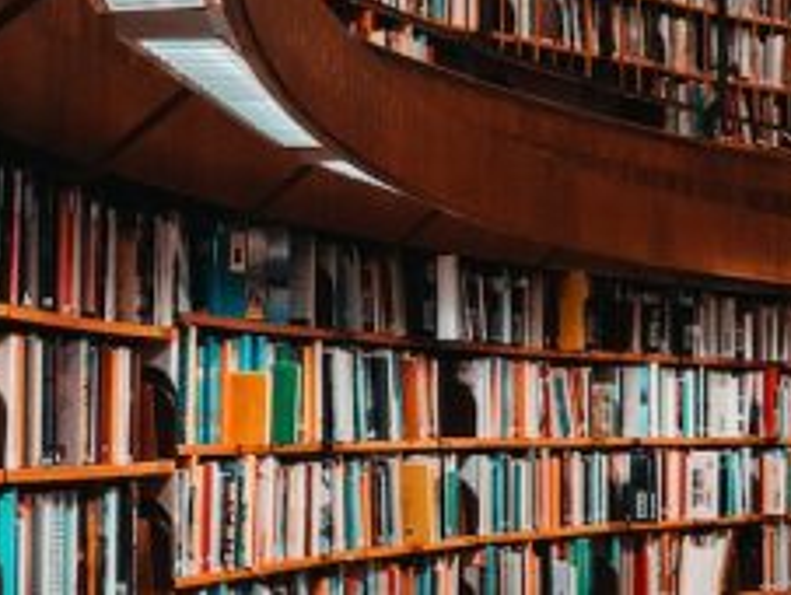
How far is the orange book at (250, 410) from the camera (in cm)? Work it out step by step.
Endpoints: (248, 371), (248, 448)
Actual size ≈ 18.6 cm
Size in pixels = 448 - 371 = 77 px
Focal length ≈ 2020 px
Depth = focal length · actual size / size in pixels = 2020 · 18.6 / 77 = 487.9 cm
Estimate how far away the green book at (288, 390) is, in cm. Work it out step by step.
Endpoints: (288, 348), (283, 444)
Actual size ≈ 24.0 cm
Size in pixels = √((288 - 283)² + (444 - 348)²) = 96 px
Depth = focal length · actual size / size in pixels = 2020 · 24.0 / 96 = 505.0 cm
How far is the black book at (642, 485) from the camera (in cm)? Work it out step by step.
Endpoints: (641, 451), (640, 520)
Actual size ≈ 22.8 cm
Size in pixels = √((641 - 640)² + (520 - 451)²) = 69 px
Depth = focal length · actual size / size in pixels = 2020 · 22.8 / 69 = 667.5 cm
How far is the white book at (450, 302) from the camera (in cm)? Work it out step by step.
Endpoints: (446, 254), (449, 340)
Actual size ≈ 24.3 cm
Size in pixels = √((449 - 446)² + (340 - 254)²) = 86 px
Depth = focal length · actual size / size in pixels = 2020 · 24.3 / 86 = 570.8 cm
